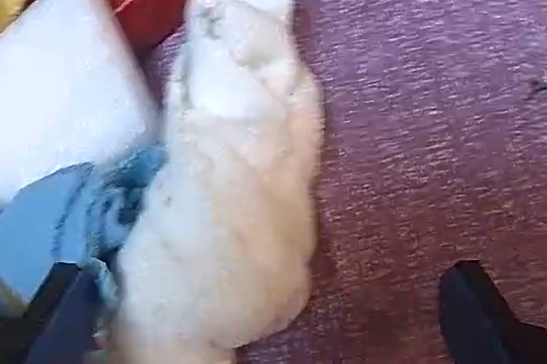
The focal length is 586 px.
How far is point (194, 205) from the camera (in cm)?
12.4
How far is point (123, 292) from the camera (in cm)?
12.4
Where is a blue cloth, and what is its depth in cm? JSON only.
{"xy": [60, 216], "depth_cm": 13.6}
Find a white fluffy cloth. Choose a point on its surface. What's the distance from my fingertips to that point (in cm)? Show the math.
Where the fingertips would meet: pixel (270, 279), depth ≈ 12.9 cm
White fluffy cloth: pixel (229, 188), depth ≈ 12.5 cm
Ahead = object depth − fingertip depth = 12.5 − 12.9 = -0.4 cm
Right of the fingertips ≈ -0.9 cm
Down from the fingertips ≈ -2.1 cm
Total distance = √(ahead² + right² + down²) = √((-0.4)² + (-0.9)² + (-2.1)²) = 2.3 cm
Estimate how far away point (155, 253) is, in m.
0.12
